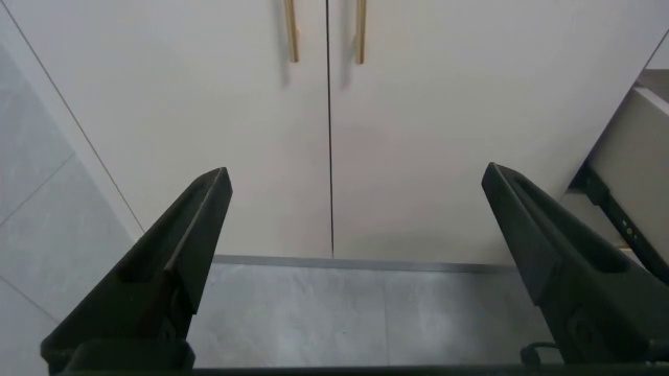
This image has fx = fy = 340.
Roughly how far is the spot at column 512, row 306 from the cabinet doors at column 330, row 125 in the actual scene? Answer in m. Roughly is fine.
0.63m.
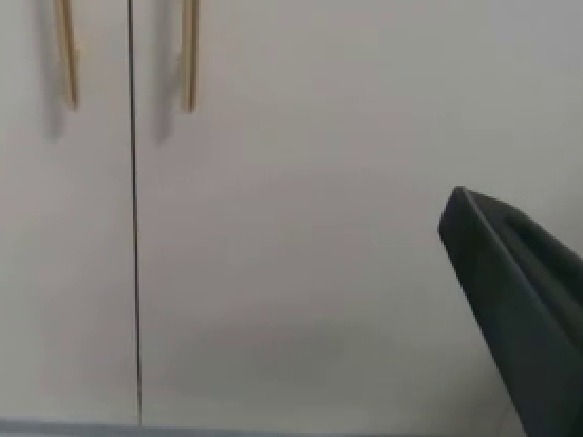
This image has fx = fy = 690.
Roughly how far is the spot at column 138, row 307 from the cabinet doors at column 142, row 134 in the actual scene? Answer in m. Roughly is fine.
0.20m.
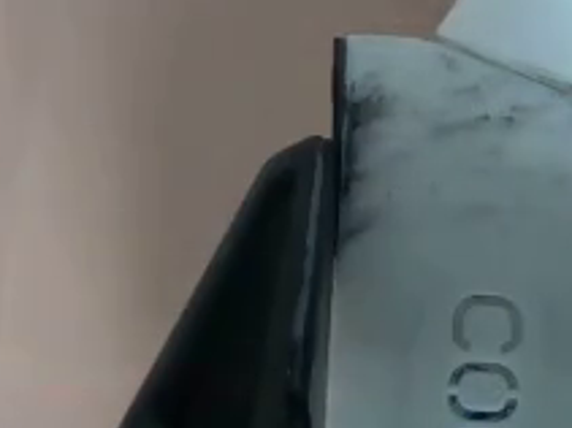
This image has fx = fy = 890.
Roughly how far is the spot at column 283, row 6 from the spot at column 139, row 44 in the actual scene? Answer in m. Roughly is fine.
0.03m.
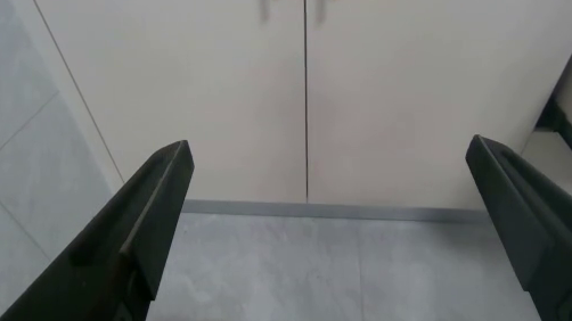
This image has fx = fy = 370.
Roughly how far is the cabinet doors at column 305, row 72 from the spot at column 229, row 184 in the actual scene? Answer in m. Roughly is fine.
0.32m.
